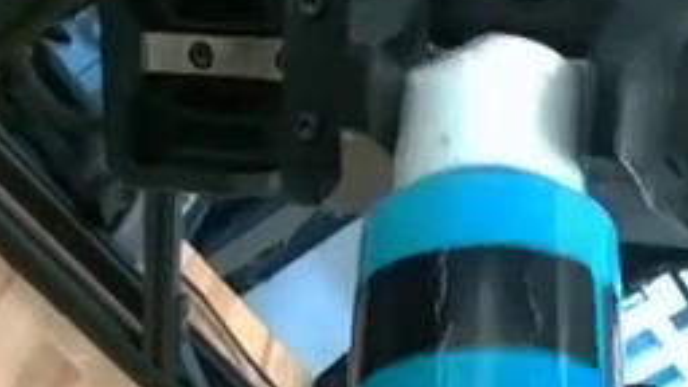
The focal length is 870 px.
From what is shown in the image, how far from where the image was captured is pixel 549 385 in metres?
0.089

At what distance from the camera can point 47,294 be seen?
574 mm

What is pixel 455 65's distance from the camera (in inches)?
4.58

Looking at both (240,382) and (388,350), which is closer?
(388,350)

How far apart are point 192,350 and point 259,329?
0.164 meters

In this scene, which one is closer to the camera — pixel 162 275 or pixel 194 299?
pixel 162 275

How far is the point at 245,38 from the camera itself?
0.194 m

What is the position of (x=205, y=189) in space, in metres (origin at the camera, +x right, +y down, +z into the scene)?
(-0.031, -0.001, 0.204)

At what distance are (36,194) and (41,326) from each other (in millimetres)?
94

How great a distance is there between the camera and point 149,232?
1.836 ft

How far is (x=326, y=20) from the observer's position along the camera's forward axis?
0.170 meters

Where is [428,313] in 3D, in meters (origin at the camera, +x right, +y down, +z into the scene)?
(0.009, 0.013, 0.095)

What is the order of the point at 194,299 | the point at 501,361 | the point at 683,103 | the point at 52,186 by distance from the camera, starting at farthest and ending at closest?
1. the point at 194,299
2. the point at 52,186
3. the point at 683,103
4. the point at 501,361

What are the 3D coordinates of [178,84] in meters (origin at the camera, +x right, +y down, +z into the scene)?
(-0.036, -0.024, 0.202)

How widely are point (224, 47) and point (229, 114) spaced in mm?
17

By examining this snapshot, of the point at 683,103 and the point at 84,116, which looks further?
the point at 84,116

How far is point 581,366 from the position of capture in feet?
0.301

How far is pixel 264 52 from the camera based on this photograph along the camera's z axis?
19.3cm

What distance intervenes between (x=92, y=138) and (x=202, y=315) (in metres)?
0.153

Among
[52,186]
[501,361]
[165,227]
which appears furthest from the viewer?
[52,186]

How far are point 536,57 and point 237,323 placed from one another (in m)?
0.635

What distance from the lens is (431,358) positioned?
0.302ft
